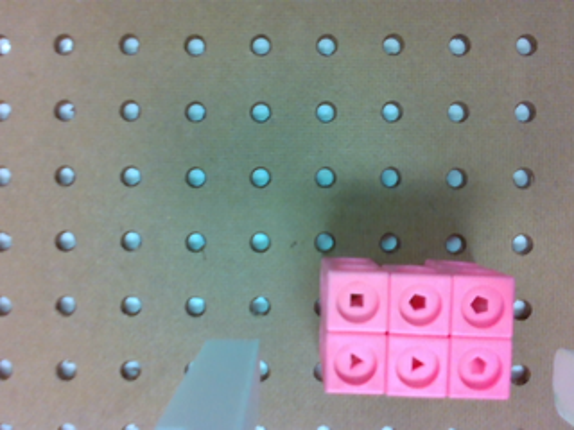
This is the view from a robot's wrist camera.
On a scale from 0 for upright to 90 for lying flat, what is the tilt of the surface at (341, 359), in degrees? roughly 80°
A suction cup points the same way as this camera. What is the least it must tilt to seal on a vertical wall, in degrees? roughly 88°
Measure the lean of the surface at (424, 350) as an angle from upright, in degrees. roughly 79°
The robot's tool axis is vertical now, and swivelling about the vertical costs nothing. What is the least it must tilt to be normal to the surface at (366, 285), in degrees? roughly 15°
